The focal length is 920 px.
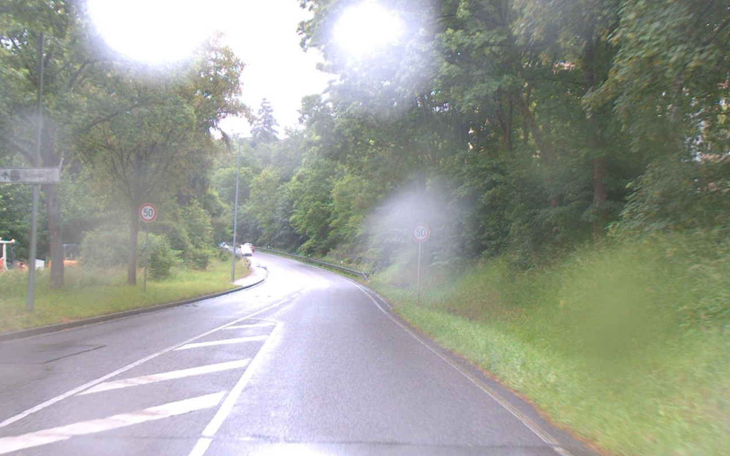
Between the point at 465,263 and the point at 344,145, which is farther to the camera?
the point at 344,145

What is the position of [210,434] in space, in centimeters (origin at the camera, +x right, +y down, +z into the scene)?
(-134, 171, 794)

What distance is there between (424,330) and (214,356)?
24.3 ft

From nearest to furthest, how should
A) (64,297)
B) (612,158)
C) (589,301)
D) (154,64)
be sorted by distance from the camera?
(589,301) < (64,297) < (154,64) < (612,158)

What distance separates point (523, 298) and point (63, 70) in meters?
16.5

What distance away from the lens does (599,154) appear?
87.0ft

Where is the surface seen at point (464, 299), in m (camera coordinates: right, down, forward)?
(3.80, 2.60, 35.22)

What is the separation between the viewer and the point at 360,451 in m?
7.37

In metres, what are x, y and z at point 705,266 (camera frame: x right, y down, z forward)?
(5.62, 0.61, 15.28)

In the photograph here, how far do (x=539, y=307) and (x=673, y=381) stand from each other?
1601 cm

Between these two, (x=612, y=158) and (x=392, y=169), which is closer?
(x=612, y=158)

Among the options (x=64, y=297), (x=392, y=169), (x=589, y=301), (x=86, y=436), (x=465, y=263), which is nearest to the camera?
(x=86, y=436)

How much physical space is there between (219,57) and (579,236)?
616 inches

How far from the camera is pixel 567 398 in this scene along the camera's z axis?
9.59 metres

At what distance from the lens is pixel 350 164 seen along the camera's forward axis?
61563mm

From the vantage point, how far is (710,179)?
18.4m

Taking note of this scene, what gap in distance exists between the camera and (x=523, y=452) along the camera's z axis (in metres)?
7.61

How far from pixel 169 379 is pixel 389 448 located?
191 inches

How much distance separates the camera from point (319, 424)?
861cm

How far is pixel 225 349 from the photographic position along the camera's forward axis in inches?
610

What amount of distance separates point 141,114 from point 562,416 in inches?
808

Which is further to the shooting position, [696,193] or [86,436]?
[696,193]

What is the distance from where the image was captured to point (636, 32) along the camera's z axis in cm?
1502
